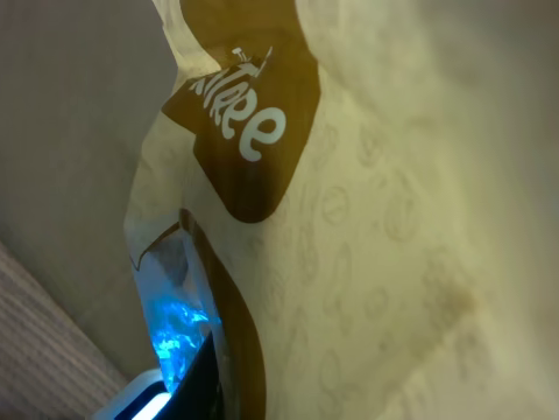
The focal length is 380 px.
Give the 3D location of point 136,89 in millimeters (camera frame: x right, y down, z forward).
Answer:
(-95, -81, 248)

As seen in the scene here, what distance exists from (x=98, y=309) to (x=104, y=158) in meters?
0.120

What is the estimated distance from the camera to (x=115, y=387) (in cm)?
27.6

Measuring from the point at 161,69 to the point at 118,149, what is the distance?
6.4 centimetres

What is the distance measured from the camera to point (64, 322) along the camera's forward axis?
280 mm

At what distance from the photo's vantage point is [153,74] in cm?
24.4

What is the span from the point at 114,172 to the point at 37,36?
0.106 m

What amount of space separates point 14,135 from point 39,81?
4.7 centimetres

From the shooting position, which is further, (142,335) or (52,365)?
(142,335)

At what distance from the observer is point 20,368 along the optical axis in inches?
9.31

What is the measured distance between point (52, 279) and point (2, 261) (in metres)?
0.037

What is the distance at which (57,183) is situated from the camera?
0.903 feet

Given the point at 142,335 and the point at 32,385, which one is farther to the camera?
the point at 142,335

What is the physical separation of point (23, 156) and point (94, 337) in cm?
14.8

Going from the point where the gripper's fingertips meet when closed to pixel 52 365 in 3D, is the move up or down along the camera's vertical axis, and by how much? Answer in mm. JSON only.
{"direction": "down", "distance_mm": 72}

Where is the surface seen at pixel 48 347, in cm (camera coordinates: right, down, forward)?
(-16.2, 9.6, 25.9)

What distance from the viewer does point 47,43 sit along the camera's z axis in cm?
25.3

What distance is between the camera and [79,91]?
0.257m

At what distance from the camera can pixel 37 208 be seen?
28.3 centimetres

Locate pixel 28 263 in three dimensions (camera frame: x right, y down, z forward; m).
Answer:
(-0.197, 0.042, 0.289)

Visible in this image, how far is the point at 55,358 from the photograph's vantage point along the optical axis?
0.842ft

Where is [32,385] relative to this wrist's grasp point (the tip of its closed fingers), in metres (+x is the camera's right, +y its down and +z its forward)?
(-0.155, 0.077, 0.140)

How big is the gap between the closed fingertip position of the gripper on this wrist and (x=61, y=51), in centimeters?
25.9

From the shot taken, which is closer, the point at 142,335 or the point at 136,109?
the point at 136,109
